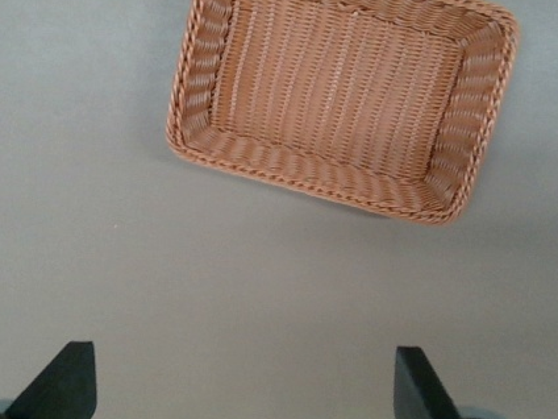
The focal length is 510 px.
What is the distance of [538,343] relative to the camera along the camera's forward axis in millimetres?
680

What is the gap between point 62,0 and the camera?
22.63 inches

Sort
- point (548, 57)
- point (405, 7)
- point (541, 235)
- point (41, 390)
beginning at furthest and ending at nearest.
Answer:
point (541, 235)
point (548, 57)
point (405, 7)
point (41, 390)

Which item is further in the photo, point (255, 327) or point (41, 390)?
point (255, 327)

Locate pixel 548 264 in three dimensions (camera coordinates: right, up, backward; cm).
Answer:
(34.4, -6.9, -65.4)

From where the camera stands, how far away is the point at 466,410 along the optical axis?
701mm

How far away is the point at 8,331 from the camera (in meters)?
0.674

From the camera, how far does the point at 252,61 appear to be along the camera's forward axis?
0.586 meters

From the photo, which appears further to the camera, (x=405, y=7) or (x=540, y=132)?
(x=540, y=132)

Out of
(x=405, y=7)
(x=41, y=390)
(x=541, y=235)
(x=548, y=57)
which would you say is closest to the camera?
(x=41, y=390)

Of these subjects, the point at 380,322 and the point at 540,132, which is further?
the point at 380,322

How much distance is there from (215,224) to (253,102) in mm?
159

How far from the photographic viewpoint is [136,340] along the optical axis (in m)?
0.679

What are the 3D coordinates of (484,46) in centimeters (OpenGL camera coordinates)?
(22.9, 18.1, -55.6)

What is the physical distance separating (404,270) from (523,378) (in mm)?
226

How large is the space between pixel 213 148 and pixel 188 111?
0.050 metres

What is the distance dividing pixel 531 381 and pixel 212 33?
60.8 centimetres

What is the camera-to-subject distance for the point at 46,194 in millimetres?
630

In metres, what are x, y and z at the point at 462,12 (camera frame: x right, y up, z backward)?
(0.196, 0.211, -0.533)

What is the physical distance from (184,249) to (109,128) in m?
0.175

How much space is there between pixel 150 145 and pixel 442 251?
1.270ft

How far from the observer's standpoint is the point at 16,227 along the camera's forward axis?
0.641 m

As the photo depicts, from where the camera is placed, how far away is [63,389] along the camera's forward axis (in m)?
0.133
